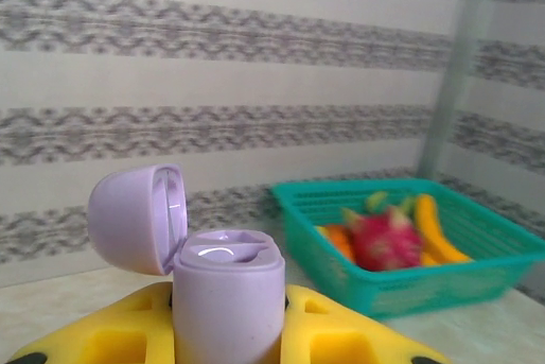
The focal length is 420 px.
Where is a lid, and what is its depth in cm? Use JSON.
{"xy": [137, 207], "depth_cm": 8.2}
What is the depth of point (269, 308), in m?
0.074
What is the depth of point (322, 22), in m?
0.637
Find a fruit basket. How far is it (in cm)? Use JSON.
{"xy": [502, 247], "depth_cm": 64.1}
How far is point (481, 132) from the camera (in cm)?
77.7
